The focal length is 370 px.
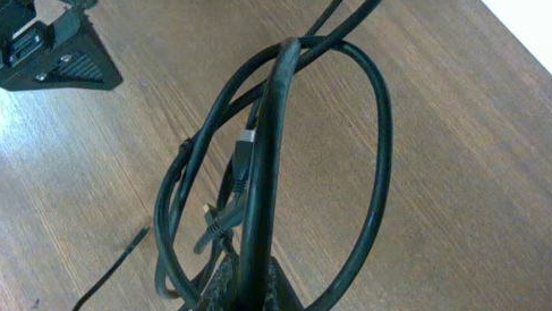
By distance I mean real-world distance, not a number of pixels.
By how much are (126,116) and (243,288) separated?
395 mm

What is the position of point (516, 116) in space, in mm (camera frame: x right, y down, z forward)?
(284, -47, 448)

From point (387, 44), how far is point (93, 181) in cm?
38.5

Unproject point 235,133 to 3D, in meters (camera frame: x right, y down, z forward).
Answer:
(-0.048, -0.026, 0.426)

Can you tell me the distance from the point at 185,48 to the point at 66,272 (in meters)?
0.29

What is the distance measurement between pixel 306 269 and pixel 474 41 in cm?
34.6

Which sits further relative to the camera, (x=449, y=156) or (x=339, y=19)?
(x=339, y=19)

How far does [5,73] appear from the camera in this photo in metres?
0.20

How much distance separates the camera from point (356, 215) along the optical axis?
415 mm

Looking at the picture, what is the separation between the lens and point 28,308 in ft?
1.24

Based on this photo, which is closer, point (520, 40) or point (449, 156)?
point (449, 156)

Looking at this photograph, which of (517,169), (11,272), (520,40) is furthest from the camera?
(520,40)

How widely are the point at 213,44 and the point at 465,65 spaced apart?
0.31 meters

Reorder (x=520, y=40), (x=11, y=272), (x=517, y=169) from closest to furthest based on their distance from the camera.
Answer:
(x=11, y=272)
(x=517, y=169)
(x=520, y=40)

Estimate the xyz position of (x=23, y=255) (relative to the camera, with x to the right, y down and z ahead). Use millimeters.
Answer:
(-275, 109, 387)

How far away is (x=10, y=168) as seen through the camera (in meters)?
0.40

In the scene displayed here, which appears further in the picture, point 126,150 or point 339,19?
point 339,19

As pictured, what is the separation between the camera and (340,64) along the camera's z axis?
44.9cm

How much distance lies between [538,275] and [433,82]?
237 mm

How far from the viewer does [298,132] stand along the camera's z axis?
0.43 metres

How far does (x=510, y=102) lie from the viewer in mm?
451

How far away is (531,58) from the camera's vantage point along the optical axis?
1.523 feet

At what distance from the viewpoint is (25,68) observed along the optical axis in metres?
0.20
